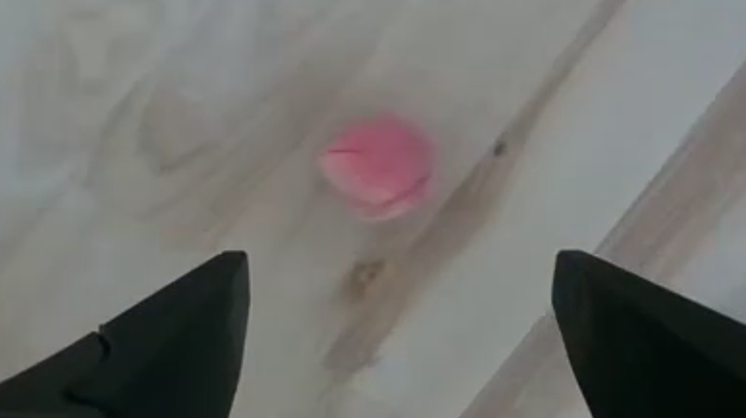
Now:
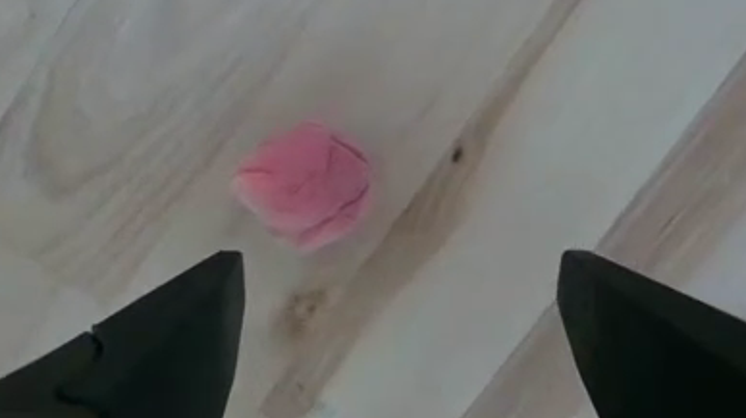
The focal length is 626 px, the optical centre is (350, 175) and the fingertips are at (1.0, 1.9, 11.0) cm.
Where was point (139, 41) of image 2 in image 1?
[241, 44]
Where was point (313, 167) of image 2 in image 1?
[389, 149]
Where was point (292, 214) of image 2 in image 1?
[369, 188]
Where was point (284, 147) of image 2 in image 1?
[364, 132]
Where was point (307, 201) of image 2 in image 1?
[383, 177]
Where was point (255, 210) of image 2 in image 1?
[337, 184]
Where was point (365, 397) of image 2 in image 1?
[414, 354]
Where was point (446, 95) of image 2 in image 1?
[494, 98]
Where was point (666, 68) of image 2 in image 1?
[673, 81]
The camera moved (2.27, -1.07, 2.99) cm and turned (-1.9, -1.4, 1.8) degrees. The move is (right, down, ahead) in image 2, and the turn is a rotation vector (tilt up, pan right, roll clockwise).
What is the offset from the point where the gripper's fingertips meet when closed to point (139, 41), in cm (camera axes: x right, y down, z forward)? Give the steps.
In image 1: (241, 44)
Lens distortion: small
Without the rotation = (241, 44) rotated by (1.9, 1.4, -1.8) degrees = (252, 26)
Disparity in x = 252 − 139 = 113 px
Pixels from centre = 252 − 350 = -98 px
Depth = (focal length × move right − pixels from centre × move ahead) / disparity = (626 × 2.27 − (-98) × 2.99) / 113 = (1421.02 − (-293.02)) / 113 = 1714.04 / 113 = 15.2 cm
Right of the camera = (x − centre x) × depth / focal length = (139 − 350) × 15.2 / 626 = -5.1 cm
Down from the camera = (y − centre y) × depth / focal length = (41 − 175) × 15.2 / 626 = -3.3 cm
Offset = (right, down, depth) − fingertips = (-5.1, -3.3, 15.2) − (1.0, 1.9, 11.0) = (-6.1, -5.2, 4.2) cm
Between the fingers? no
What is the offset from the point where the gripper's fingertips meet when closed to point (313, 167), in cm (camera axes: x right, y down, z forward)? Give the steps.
In image 1: (389, 149)
Lens distortion: small
Without the rotation = (389, 149) rotated by (1.9, 1.4, -1.8) degrees = (403, 127)
Disparity in x = 403 − 313 = 90 px
Pixels from centre = 403 − 350 = 53 px
Depth = (focal length × move right − pixels from centre × move ahead) / disparity = (626 × 2.27 − 53 × 2.99) / 90 = (1421.02 − 158.47) / 90 = 1262.55 / 90 = 14.0 cm
Right of the camera = (x − centre x) × depth / focal length = (313 − 350) × 14.0 / 626 = -0.8 cm
Down from the camera = (y − centre y) × depth / focal length = (167 − 175) × 14.0 / 626 = -0.2 cm
Offset = (right, down, depth) − fingertips = (-0.8, -0.2, 14.0) − (1.0, 1.9, 11.0) = (-1.8, -2.1, 3.0) cm
Between the fingers? no
